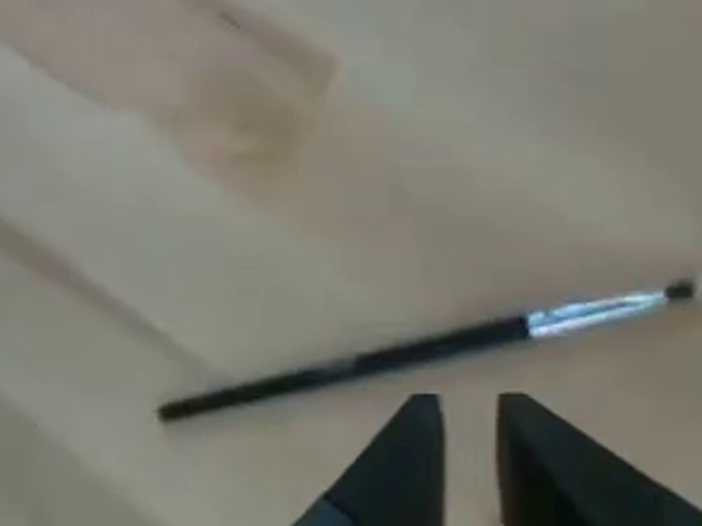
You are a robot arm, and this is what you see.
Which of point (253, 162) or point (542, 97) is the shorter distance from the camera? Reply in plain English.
Point (253, 162) and point (542, 97) differ in depth, and the closer of them is point (542, 97).

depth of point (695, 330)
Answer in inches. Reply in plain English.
The distance from the camera to point (695, 330) is 6 in.

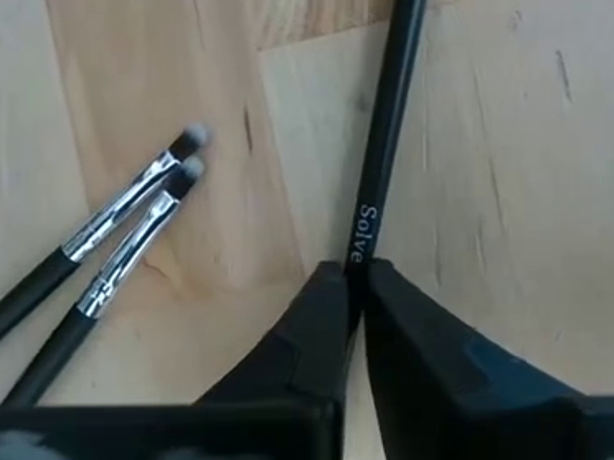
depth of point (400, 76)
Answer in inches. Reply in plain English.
The distance from the camera to point (400, 76) is 4 in.

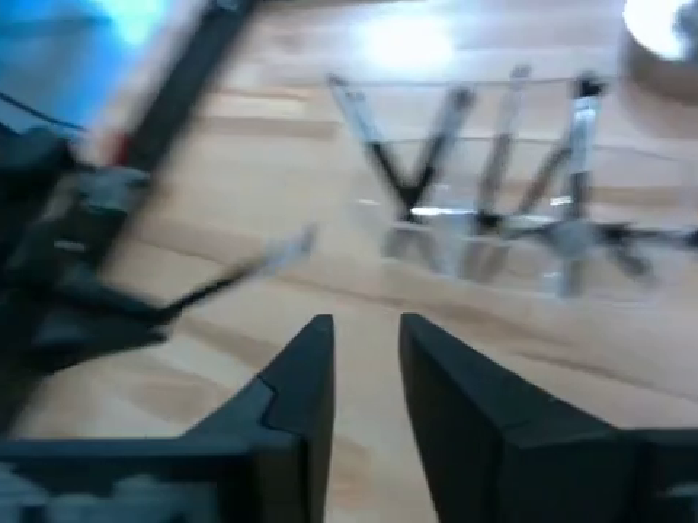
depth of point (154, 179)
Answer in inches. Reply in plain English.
The distance from the camera to point (154, 179) is 20 in.

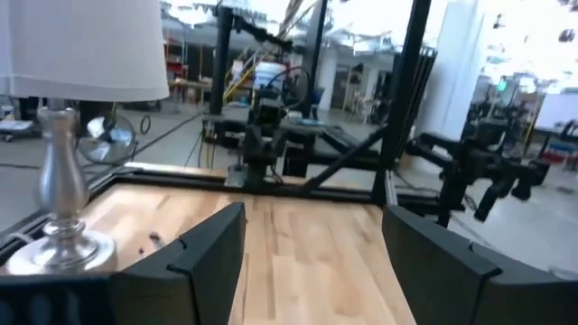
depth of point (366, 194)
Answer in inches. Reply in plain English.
The distance from the camera to point (366, 194) is 33 in.

